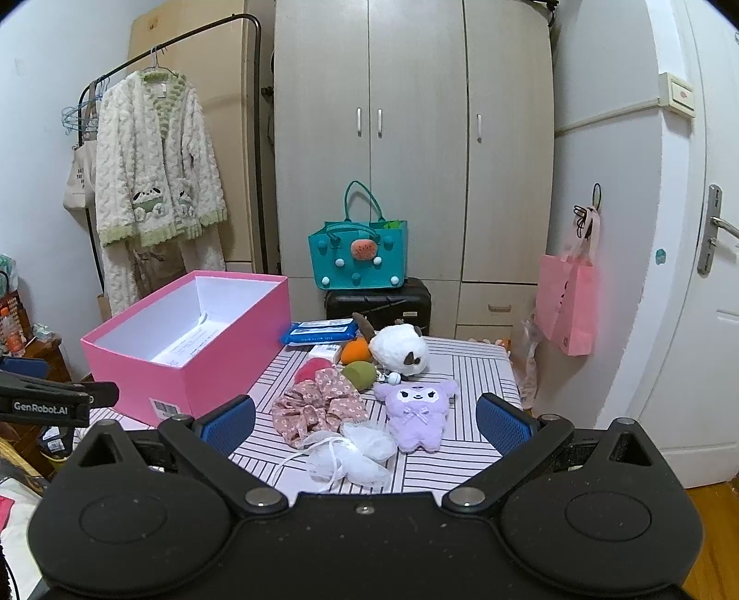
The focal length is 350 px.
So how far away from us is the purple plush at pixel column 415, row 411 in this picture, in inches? About 14.4 in from the camera.
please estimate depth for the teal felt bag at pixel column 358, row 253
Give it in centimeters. About 102.7 cm.
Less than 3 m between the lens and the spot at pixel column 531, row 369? yep
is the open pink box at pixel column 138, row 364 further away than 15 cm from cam yep
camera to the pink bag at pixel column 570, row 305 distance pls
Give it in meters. The depth is 0.842 m.
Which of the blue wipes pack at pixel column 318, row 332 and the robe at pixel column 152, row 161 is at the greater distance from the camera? The more distant is the robe.
